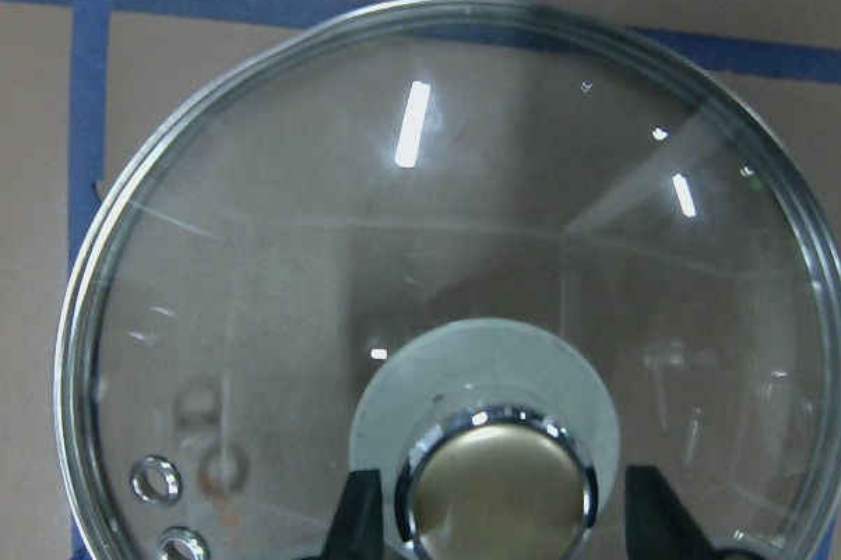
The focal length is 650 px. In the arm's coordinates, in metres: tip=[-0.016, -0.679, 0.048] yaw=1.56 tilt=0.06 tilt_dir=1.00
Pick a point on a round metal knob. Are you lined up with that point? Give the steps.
Round metal knob: pixel (493, 486)
Spot straight below the gripper: (500, 503)
Gap right in the picture ≈ -0.004 m
Gap up in the picture ≈ 0.013 m
Picture right, in the arm's axes = (cos(yaw), sin(yaw)) = (cos(1.56), sin(1.56)) = (0.011, 1.000)
Picture up, in the arm's axes = (-sin(yaw), cos(yaw)) = (-1.000, 0.011)
Move = gap right × picture right + gap up × picture up = -0.004 × (0.011, 1.000) + 0.013 × (-1.000, 0.011) = (-0.013, -0.004) m
Goal = tip + move = (-0.016, -0.679) + (-0.013, -0.004) = (-0.029, -0.683) m
Distance to move = √((-0.013)² + (-0.004)²) = 0.014 m
Lined up (within 0.02 m)? 0.014 < 0.02, so yes
